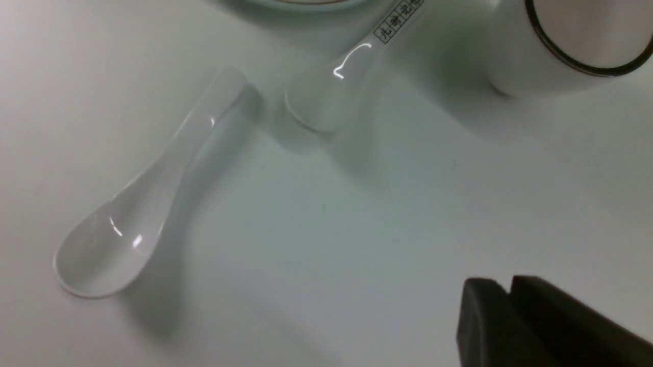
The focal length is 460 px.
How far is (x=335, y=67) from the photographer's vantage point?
0.29m

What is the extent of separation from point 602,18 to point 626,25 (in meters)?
0.01

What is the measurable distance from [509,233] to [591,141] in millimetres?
90

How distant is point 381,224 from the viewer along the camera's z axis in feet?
0.93

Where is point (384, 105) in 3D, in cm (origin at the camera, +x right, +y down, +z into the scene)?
(3.1, -5.5, 29.6)

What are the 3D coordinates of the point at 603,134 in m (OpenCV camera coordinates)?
(0.184, -0.040, 0.320)

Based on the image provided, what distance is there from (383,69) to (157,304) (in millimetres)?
195

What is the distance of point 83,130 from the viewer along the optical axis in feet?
0.86

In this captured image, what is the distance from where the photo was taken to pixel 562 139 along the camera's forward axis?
314mm

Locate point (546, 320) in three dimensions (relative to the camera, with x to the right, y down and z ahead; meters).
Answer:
(0.042, 0.026, 0.093)

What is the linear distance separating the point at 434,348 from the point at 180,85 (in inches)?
8.53

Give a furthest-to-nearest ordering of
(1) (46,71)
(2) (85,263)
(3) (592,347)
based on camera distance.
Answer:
(1) (46,71) > (2) (85,263) > (3) (592,347)

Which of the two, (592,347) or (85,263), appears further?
(85,263)

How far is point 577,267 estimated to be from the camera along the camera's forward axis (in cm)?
30.1

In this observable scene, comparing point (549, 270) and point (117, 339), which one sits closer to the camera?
point (117, 339)

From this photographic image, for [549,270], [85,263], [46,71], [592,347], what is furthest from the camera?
[549,270]

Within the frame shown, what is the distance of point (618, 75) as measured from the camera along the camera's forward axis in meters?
0.24

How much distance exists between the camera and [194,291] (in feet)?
0.84

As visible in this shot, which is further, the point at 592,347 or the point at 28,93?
the point at 28,93

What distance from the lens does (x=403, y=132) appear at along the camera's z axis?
0.29 meters

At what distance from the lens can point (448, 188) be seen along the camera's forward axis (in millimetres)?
294

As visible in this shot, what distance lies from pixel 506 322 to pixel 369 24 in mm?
249

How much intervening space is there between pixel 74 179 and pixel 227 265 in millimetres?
96
